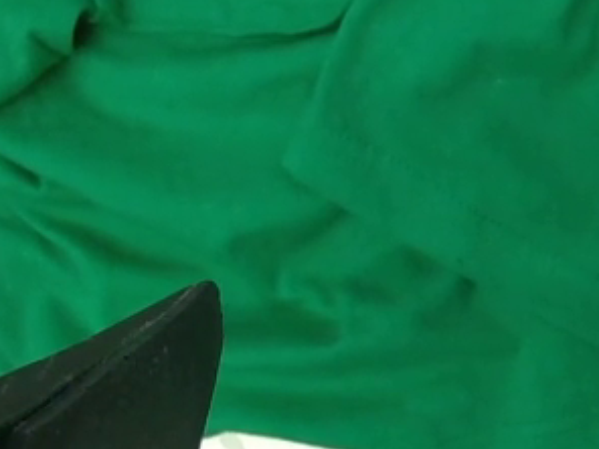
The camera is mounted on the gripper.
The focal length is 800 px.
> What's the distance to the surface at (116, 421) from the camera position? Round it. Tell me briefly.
Looks like 11cm.
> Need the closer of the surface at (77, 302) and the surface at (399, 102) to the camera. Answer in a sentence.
The surface at (399, 102) is nearer.
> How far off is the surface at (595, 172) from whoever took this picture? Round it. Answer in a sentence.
That's 23cm.
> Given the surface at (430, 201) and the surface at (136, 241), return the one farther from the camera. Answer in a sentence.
The surface at (136, 241) is more distant.
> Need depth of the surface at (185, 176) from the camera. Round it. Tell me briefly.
Close to 29cm.
